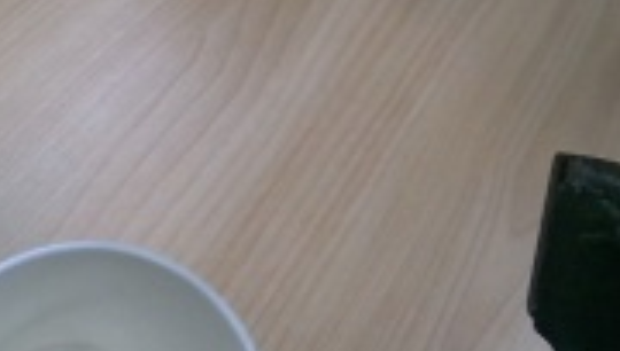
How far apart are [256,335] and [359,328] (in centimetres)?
3.5

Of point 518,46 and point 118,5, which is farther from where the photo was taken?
point 518,46

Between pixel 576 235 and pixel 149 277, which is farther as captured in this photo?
pixel 149 277

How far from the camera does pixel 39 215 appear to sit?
0.736 feet

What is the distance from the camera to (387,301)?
9.98 inches

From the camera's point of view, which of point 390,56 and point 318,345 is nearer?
point 318,345

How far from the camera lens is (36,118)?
0.772 feet

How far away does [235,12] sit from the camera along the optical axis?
10.85 inches

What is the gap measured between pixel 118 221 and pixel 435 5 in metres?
0.154

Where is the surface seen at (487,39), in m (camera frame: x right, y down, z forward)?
(0.066, -0.053, 0.308)

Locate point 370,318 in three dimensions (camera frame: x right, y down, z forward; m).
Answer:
(0.018, 0.046, 0.249)

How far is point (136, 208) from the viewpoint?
9.28 inches

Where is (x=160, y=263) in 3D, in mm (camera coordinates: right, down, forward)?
(-32, 18, 154)

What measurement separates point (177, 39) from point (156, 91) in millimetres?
23

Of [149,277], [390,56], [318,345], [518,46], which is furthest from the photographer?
[518,46]

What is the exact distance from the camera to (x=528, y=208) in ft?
0.936

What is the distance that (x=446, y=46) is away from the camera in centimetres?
30.1

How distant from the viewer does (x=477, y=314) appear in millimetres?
263

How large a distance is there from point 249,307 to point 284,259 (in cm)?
2.0

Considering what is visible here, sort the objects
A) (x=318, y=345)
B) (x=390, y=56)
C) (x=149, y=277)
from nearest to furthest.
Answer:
(x=149, y=277)
(x=318, y=345)
(x=390, y=56)

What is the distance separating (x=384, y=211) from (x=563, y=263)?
0.554 feet

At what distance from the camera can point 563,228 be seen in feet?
0.316

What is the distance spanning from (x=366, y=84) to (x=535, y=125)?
67 millimetres
